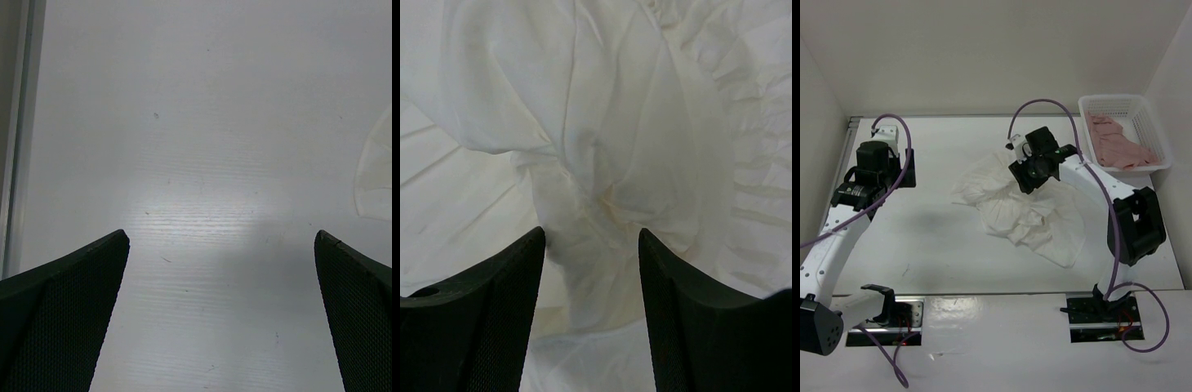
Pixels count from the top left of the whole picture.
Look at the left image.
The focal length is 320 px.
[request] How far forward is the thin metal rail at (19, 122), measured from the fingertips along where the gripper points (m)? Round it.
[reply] 0.25 meters.
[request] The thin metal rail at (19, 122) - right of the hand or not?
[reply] no
